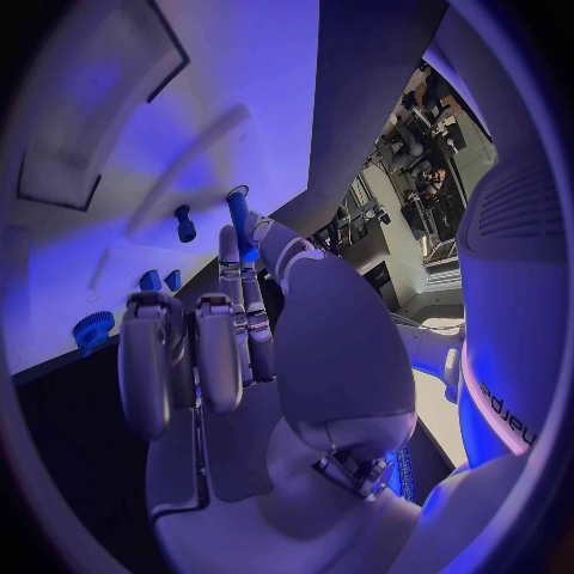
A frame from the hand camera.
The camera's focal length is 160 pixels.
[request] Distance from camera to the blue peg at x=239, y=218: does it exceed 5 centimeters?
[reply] yes
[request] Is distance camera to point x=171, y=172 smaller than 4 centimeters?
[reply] no
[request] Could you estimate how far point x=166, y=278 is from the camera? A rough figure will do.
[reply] 17 centimeters
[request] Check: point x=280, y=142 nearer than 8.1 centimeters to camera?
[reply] no
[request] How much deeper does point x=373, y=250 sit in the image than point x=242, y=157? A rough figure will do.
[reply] 124 centimeters
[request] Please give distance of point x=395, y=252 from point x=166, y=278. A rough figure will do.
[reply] 346 centimeters
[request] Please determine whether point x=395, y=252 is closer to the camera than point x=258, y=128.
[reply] no
